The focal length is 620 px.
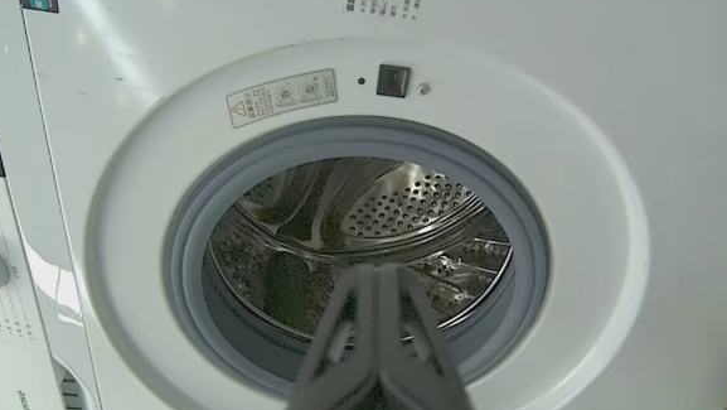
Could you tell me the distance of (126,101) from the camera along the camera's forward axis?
436 mm

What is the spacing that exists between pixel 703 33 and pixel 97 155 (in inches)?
16.97

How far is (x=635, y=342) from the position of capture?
57.6 centimetres

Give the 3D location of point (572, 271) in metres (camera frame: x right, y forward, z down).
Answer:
(0.186, 0.549, 0.059)

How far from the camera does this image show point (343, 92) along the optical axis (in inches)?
17.91

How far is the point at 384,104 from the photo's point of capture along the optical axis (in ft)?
1.512

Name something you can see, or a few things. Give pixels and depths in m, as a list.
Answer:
- grey rubber gasket (199, 305): 0.576 m

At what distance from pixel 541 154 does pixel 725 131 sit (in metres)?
0.132

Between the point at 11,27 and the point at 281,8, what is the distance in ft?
0.584

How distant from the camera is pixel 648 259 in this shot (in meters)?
0.519

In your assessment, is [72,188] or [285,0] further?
[72,188]

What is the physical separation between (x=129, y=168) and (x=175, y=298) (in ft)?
0.464

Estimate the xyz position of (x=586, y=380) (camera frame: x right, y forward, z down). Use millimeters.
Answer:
(222, 607, 175)

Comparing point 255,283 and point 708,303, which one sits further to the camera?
point 255,283

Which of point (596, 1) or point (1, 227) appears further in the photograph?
point (1, 227)

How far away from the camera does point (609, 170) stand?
0.490 m

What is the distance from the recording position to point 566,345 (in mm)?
600

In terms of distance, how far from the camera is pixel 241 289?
0.658 metres
